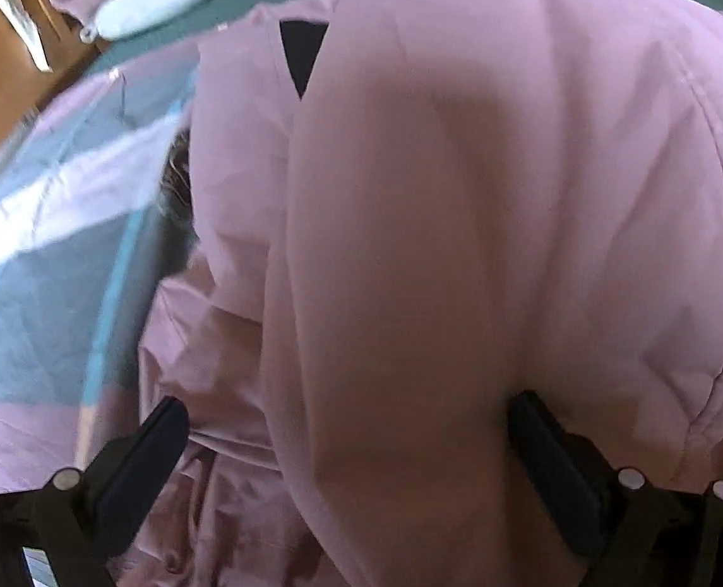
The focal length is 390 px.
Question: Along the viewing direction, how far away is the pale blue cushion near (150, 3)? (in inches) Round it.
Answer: roughly 21 inches

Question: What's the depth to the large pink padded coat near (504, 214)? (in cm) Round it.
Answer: roughly 11 centimeters

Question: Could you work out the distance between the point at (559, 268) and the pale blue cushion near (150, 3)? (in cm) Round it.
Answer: roughly 84 centimeters

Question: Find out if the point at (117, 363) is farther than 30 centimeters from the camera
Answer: no

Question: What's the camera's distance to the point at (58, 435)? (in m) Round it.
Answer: roughly 0.17 meters

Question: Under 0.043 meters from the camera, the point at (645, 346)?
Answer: no

